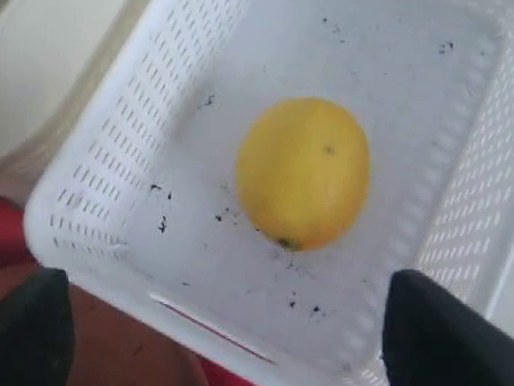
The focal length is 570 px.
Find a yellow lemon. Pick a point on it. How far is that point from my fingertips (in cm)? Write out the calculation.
Where the fingertips would meet: at (233, 311), depth ≈ 12.0 cm
Yellow lemon: at (304, 154), depth ≈ 23.0 cm
Ahead = object depth − fingertip depth = 23.0 − 12.0 = 11.0 cm
Right of the fingertips ≈ 3.0 cm
Down from the fingertips ≈ -3.2 cm
Straight-line distance = √(ahead² + right² + down²) = √(11.0² + 3.0² + (-3.2)²) = 11.8 cm
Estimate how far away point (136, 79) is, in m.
0.22
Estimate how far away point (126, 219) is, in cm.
27.1
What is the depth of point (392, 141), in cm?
27.8
